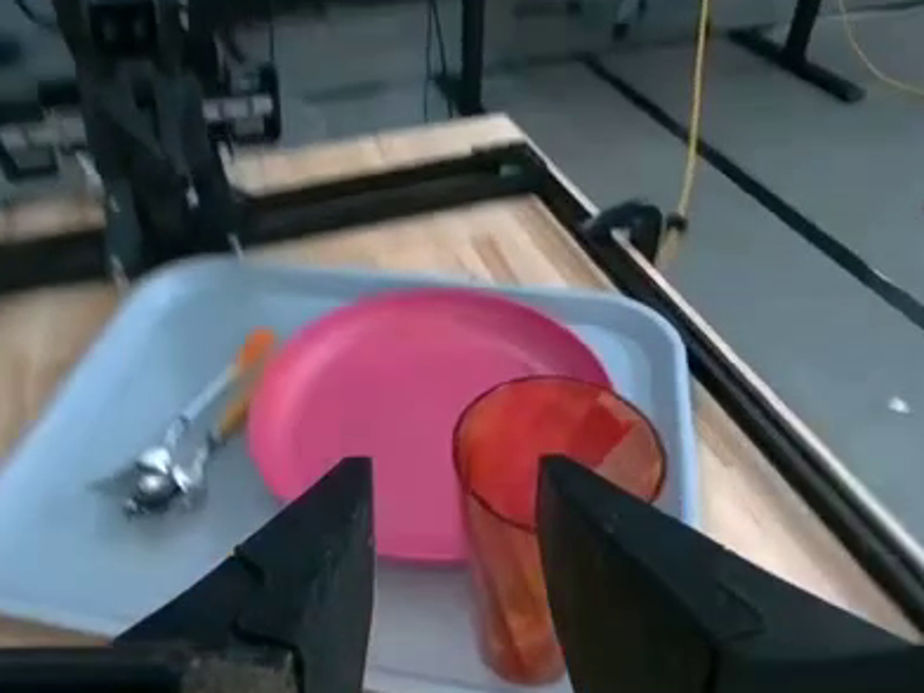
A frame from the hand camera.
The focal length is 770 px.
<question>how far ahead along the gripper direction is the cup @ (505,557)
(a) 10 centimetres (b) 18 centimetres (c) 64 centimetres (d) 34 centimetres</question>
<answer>(b)</answer>
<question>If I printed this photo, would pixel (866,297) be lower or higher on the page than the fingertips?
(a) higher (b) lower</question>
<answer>(a)</answer>
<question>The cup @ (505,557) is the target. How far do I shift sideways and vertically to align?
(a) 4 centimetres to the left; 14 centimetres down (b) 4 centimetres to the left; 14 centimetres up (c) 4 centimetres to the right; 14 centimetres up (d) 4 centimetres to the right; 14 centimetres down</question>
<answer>(d)</answer>
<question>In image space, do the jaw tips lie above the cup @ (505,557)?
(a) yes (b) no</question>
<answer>(a)</answer>
